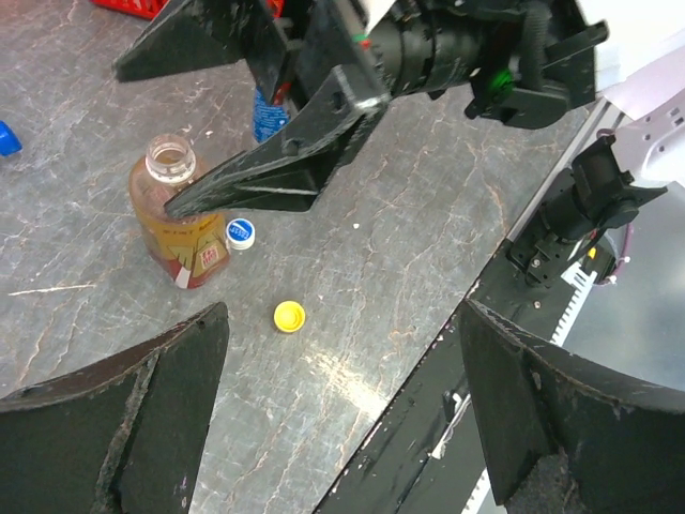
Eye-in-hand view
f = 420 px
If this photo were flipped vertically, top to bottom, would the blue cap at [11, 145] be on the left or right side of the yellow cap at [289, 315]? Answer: Left
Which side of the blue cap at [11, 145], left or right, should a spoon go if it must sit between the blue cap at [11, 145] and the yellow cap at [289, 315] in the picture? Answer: Right
